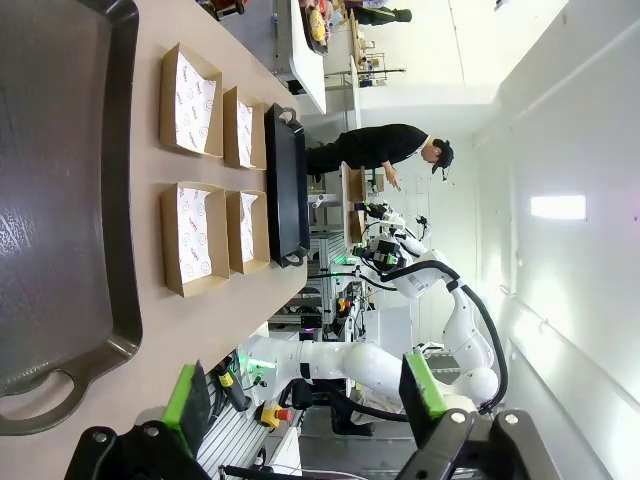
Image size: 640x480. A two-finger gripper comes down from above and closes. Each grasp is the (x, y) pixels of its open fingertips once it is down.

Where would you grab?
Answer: [[189, 44], [191, 78]]

